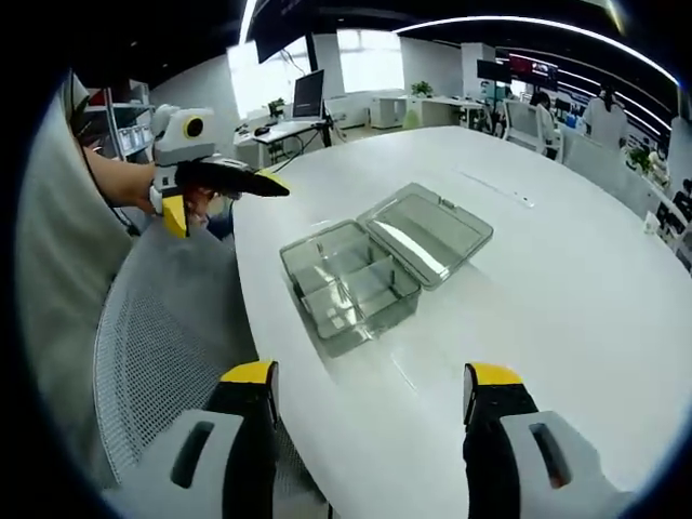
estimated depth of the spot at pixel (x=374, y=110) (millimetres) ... 3898
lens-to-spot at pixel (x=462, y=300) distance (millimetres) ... 267
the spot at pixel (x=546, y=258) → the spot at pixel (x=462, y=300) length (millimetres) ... 196
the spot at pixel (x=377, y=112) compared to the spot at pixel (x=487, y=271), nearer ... spot at pixel (x=487, y=271)
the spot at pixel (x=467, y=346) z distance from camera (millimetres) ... 221
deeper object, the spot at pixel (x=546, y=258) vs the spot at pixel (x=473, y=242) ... spot at pixel (x=546, y=258)
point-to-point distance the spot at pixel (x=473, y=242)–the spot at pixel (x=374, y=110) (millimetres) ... 4768
